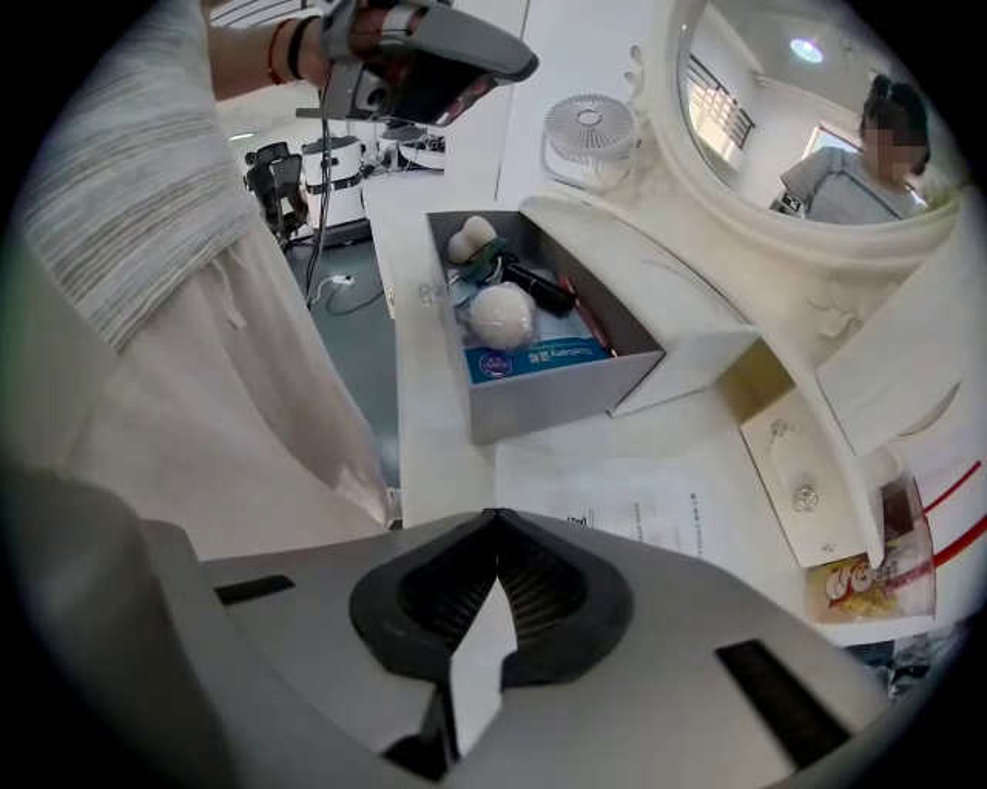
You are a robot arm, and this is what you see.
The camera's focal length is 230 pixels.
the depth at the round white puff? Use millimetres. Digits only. 137
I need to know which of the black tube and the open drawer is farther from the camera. black tube
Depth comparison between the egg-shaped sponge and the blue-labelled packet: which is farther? egg-shaped sponge
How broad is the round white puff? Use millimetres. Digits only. 45
